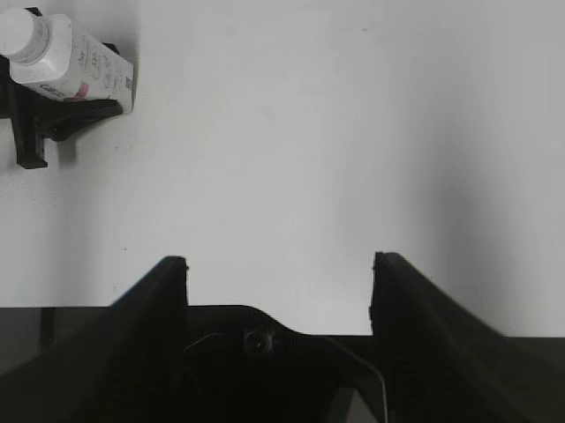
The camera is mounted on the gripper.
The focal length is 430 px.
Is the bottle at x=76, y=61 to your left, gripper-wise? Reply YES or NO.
YES.
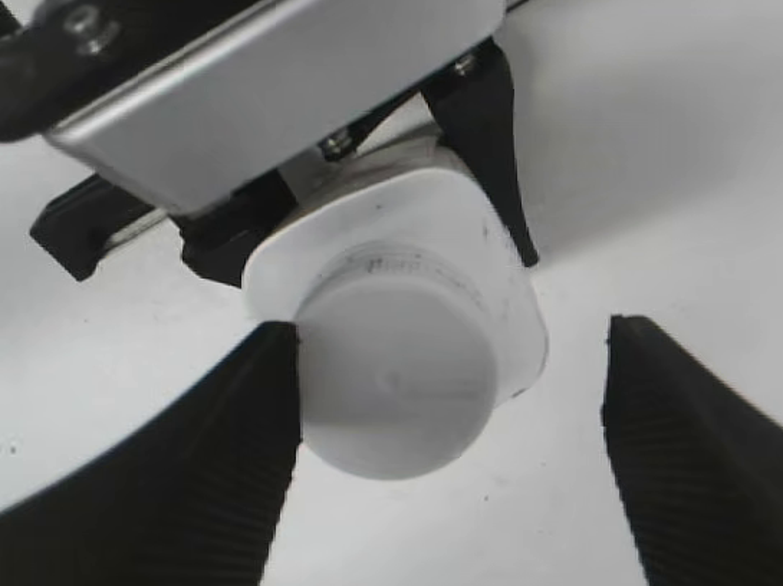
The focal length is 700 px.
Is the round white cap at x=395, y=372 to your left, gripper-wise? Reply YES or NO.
YES.
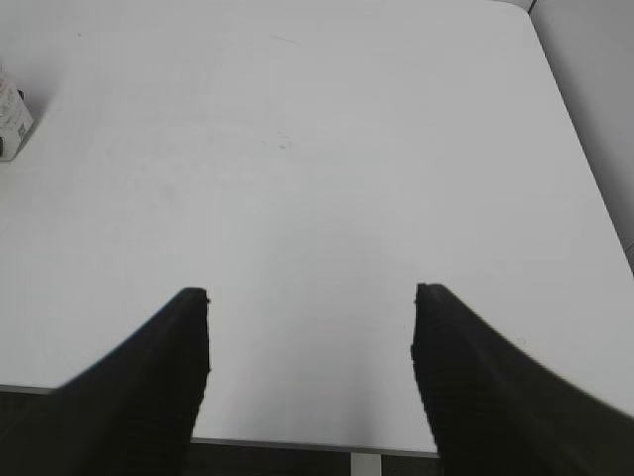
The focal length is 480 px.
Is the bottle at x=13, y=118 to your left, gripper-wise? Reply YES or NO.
YES.
